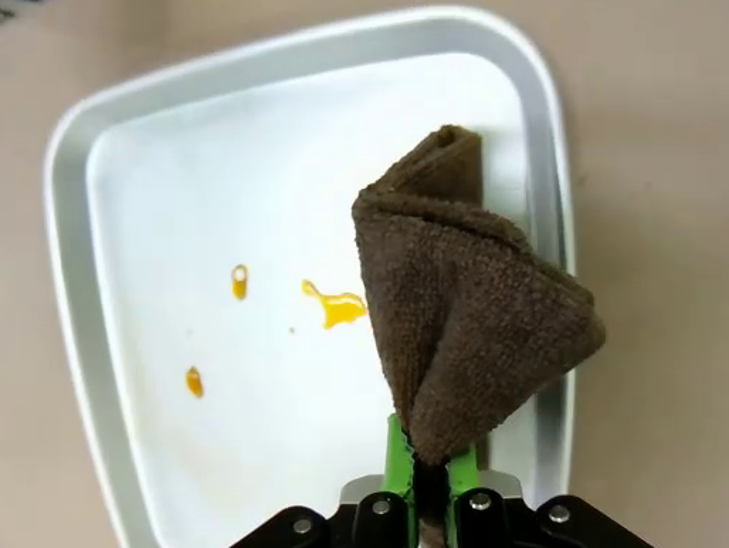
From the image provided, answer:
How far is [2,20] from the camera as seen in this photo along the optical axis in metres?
0.314

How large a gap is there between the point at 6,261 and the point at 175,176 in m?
0.186

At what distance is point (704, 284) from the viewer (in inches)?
8.37

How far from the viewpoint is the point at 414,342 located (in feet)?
0.415

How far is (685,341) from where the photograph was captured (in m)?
0.219

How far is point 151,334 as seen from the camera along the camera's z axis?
0.305m

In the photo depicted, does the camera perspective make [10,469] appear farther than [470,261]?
Yes

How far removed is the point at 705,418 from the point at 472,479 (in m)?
0.190

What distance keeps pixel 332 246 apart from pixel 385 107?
7.5cm

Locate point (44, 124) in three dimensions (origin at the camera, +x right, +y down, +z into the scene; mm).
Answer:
(-226, -110, 310)

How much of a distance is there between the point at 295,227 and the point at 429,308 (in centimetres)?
15.6

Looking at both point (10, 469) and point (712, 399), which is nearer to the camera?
point (712, 399)

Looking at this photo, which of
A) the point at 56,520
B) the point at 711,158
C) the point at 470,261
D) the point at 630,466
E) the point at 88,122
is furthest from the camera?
the point at 56,520

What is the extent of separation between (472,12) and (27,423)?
0.442 metres

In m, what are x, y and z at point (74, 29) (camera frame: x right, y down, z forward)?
(-0.197, -0.174, 0.292)

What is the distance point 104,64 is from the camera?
28.9cm

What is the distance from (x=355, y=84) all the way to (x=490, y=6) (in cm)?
7.8

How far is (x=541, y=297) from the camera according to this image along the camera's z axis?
0.374 ft

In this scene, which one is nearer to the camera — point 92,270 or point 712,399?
point 712,399

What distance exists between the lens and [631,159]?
0.215m

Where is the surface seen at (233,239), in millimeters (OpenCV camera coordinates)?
(-72, -20, 279)

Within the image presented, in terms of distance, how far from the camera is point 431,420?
119 mm

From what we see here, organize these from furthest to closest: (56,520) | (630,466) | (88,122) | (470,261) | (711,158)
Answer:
(56,520) > (88,122) > (630,466) > (711,158) > (470,261)
